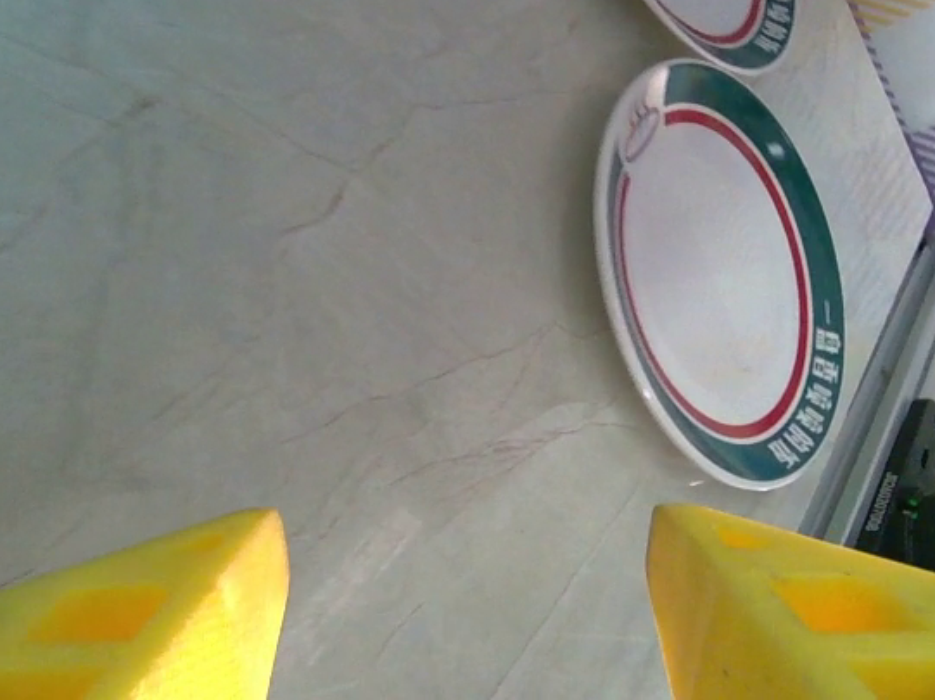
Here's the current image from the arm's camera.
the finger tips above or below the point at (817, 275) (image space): below
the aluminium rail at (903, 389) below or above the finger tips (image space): above
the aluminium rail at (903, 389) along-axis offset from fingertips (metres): 0.28
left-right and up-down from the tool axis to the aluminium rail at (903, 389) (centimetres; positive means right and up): +28, -17
